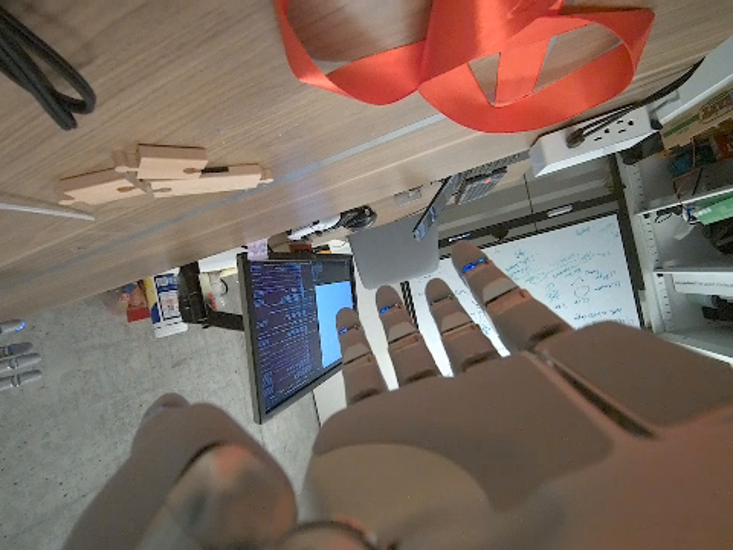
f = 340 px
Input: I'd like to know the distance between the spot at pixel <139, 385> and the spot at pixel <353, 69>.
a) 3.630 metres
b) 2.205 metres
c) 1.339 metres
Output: c
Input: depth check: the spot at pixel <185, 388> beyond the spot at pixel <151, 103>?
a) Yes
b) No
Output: a
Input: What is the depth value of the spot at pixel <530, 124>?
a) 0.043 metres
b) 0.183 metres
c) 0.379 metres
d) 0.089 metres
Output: c
